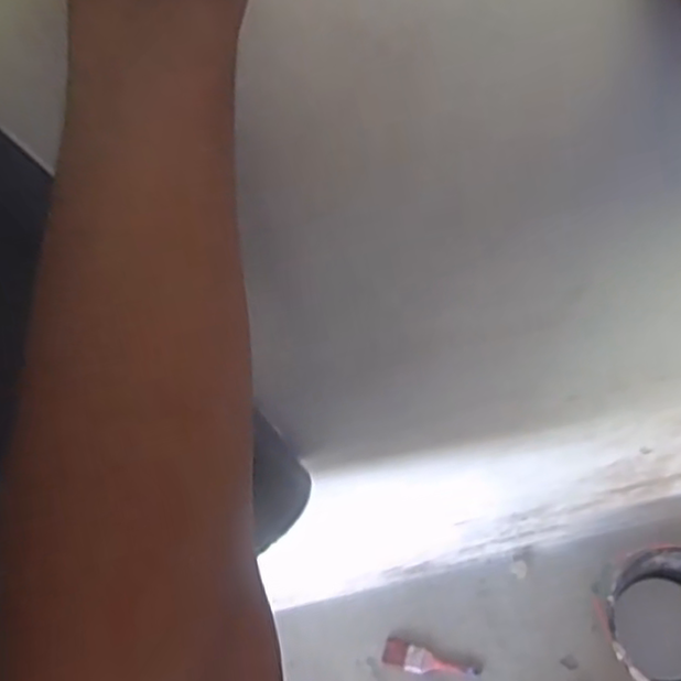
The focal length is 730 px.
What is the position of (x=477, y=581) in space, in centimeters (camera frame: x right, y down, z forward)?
(30.0, 52.0, 152.5)

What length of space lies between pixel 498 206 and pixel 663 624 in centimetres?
128.7

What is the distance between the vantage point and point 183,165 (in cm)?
24.8

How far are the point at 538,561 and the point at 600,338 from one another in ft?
3.093

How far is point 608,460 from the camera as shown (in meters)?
1.072

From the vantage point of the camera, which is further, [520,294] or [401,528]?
[401,528]

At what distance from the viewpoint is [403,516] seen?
5.061 feet

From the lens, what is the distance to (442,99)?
39.8cm

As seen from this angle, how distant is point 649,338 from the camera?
73.3cm

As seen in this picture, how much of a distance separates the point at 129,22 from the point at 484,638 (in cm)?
147.9

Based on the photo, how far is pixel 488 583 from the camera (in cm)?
152.3

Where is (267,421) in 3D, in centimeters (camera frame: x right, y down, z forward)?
(-6.6, 8.0, 72.2)

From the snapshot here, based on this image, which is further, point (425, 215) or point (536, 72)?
point (425, 215)

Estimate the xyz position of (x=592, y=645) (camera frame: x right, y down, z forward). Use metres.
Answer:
(0.529, 0.637, 1.444)

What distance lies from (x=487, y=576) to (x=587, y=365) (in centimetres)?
88.9

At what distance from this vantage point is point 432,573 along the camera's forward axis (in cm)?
154.9

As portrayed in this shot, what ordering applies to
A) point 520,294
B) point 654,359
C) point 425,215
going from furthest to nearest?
point 654,359
point 520,294
point 425,215

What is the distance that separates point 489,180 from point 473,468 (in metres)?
0.649

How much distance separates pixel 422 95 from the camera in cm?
39.4

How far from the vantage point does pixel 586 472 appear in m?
1.099

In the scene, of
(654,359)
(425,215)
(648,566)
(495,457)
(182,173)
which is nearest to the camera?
(182,173)

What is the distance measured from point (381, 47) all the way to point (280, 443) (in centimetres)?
46.4

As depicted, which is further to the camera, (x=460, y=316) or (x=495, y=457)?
(x=495, y=457)
